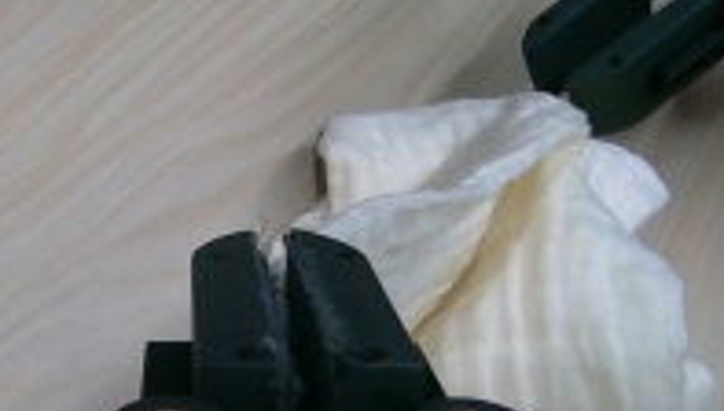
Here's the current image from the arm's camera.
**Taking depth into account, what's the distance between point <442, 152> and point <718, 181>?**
12.1 centimetres

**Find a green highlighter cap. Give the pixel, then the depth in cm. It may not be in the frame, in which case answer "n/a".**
n/a

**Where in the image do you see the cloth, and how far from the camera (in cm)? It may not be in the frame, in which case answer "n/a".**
<527, 251>, 18.1 centimetres

